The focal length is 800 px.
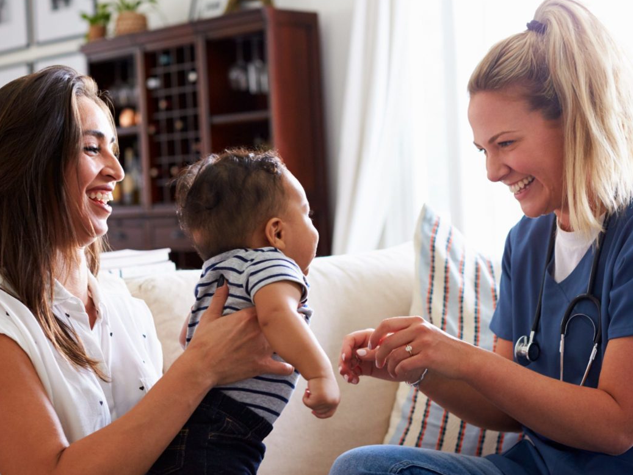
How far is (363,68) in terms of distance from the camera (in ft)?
11.8

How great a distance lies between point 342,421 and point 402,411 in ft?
0.49

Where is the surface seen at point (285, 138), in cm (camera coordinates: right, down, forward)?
(-15, -47, 384)

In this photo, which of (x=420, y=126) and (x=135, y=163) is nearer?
(x=420, y=126)

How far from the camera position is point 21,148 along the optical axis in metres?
1.25

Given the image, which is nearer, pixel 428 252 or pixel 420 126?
pixel 428 252

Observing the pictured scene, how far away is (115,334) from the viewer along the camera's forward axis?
146cm

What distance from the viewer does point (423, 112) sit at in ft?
11.2

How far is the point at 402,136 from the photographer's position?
11.7 ft

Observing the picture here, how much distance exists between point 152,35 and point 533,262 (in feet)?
10.3

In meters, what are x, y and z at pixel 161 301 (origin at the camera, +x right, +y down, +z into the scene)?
(-0.35, 0.14, 1.81)

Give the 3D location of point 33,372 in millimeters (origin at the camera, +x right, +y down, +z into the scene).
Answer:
(-413, 197, 1166)

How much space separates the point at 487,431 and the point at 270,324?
2.75ft

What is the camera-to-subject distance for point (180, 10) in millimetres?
4607

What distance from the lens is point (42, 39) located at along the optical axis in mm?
5439

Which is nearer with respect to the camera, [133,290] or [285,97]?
[133,290]

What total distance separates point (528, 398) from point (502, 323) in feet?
1.20

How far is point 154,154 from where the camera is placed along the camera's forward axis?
14.7 feet

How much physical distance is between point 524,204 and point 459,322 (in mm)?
590

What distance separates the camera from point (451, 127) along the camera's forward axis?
10.8 ft

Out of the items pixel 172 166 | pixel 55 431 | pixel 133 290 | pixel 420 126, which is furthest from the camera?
pixel 172 166

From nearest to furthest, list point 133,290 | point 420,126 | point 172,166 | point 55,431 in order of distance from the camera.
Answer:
point 55,431
point 133,290
point 420,126
point 172,166

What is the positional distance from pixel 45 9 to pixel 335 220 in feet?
9.61
